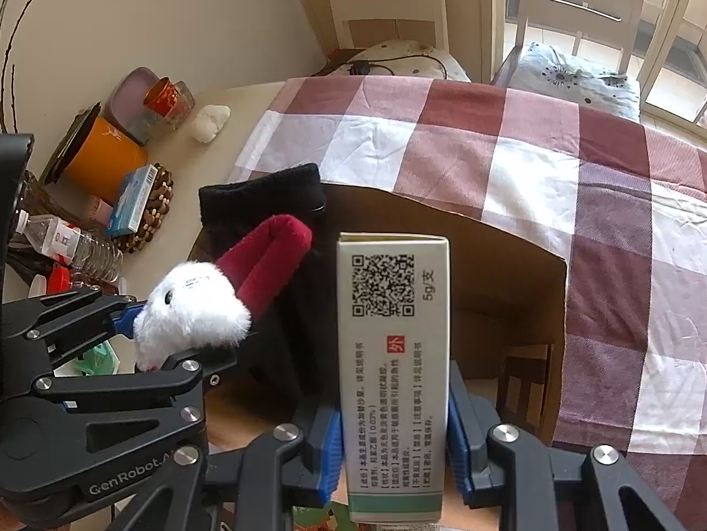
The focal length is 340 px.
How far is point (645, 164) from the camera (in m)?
0.357
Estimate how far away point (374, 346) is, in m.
0.097
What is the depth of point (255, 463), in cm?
6.7
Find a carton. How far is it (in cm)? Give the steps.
Pixel: (393, 279)
Endpoints: (340, 377), (448, 377)
Span in the image = 448 - 340 = 108 px
Real span: about 3.1 cm
Depth = focal length * real span / span in the image = 340 * 3.1 / 108 = 9.8 cm
